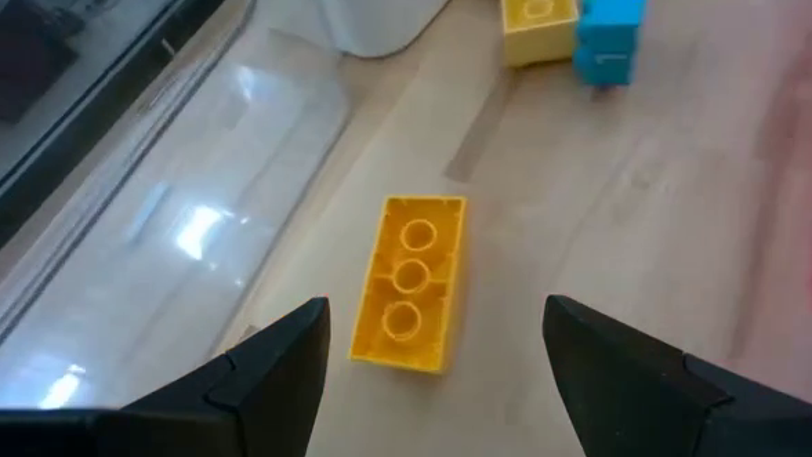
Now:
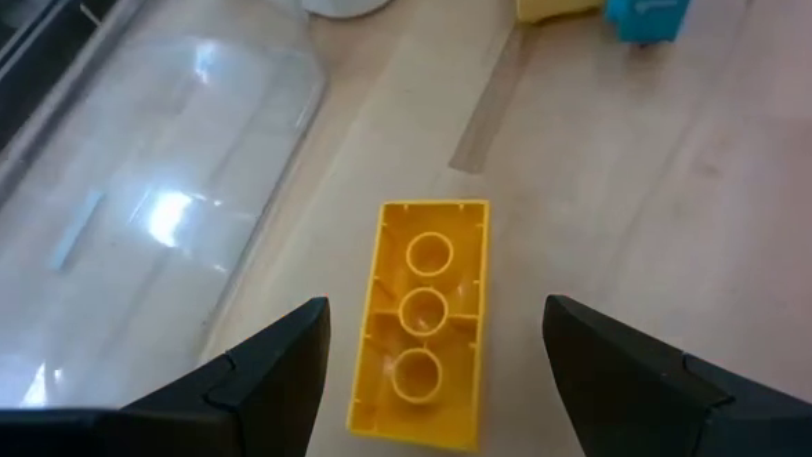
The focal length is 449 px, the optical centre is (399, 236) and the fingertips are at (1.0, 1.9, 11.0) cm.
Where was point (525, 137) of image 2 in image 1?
[505, 155]
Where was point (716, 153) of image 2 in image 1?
[652, 173]
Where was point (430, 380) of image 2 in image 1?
[411, 324]
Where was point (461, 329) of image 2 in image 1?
[437, 289]
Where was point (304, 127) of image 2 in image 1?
[331, 144]
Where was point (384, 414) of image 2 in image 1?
[376, 346]
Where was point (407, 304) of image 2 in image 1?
[399, 270]
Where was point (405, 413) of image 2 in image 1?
[392, 346]
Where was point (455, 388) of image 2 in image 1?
[429, 330]
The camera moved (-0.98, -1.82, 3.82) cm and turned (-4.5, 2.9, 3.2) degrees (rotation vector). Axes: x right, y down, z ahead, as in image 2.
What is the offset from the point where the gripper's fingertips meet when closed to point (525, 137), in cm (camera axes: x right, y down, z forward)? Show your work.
Match in image 1: (505, 155)
Lens distortion: small
With the camera's turn undone = (505, 155) rotated by (4.5, -2.9, -3.2) degrees = (477, 114)
Shift in x = 477 - 525 = -48 px
Pixels from centre = 477 - 399 = 78 px
Depth = (focal length · move right - pixels from centre · move ahead) / shift = (449 · (-0.98) - 78 · 3.82) / (-48) = (-440.02 - 297.96) / (-48) = -737.98 / (-48) = 15.4 cm
Right of the camera = (x - centre x) · depth / focal length = (525 - 399) · 15.4 / 449 = 4.3 cm
Down from the camera = (y - centre y) · depth / focal length = (137 - 236) · 15.4 / 449 = -3.4 cm
From the fingertips = (right, down, depth) - fingertips = (4.3, -3.4, 15.4) - (1.0, 1.9, 11.0) = (3.3, -5.3, 4.4) cm
Between the fingers? no
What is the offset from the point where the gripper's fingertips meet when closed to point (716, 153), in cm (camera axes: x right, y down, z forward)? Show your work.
Match in image 1: (652, 173)
Lens distortion: small
With the camera's turn undone = (652, 173) rotated by (4.5, -2.9, -3.2) degrees = (622, 125)
Shift in x = 622 - 716 = -94 px
Pixels from centre = 622 - 399 = 223 px
Depth = (focal length · move right - pixels from centre · move ahead) / shift = (449 · (-0.98) - 223 · 3.82) / (-94) = (-440.02 - 851.86) / (-94) = -1291.88 / (-94) = 13.7 cm
Right of the camera = (x - centre x) · depth / focal length = (716 - 399) · 13.7 / 449 = 9.7 cm
Down from the camera = (y - centre y) · depth / focal length = (153 - 236) · 13.7 / 449 = -2.5 cm
From the fingertips = (right, down, depth) - fingertips = (9.7, -2.5, 13.7) - (1.0, 1.9, 11.0) = (8.7, -4.4, 2.7) cm
Between the fingers? no
